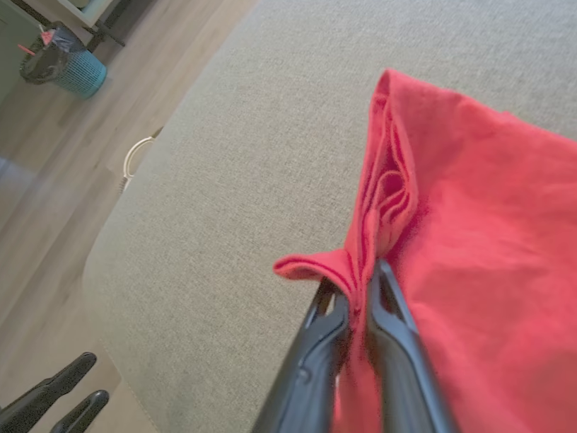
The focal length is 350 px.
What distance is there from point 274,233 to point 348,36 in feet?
0.63

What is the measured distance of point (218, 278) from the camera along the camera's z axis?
0.964 ft

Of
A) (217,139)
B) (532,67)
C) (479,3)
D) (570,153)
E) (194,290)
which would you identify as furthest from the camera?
(217,139)

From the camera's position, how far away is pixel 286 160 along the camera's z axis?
291mm

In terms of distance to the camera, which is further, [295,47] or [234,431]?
[295,47]

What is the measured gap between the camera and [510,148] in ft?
0.50

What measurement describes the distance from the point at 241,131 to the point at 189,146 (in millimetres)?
81

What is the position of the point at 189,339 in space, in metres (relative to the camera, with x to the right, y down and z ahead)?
(-0.076, 0.098, 0.297)

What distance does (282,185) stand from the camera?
282 millimetres

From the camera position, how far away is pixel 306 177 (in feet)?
0.88

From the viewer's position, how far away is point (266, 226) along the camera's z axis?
0.28 m

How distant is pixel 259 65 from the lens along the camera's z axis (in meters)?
0.38

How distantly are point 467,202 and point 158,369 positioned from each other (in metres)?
0.28

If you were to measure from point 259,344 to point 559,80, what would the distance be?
0.25 m

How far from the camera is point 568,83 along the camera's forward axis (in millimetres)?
173

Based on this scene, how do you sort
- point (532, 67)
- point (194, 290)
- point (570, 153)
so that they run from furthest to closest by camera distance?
point (194, 290)
point (532, 67)
point (570, 153)

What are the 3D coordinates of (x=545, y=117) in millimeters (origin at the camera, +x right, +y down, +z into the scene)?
(142, -55, 173)

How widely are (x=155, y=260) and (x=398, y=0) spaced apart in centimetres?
32.7

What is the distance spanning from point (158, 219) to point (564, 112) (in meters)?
0.36

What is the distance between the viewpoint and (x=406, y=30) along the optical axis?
0.27 m

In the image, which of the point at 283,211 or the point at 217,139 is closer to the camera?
the point at 283,211

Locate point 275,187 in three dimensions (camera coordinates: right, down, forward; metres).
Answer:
(-0.009, -0.023, 0.287)

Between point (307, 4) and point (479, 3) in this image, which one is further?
point (307, 4)
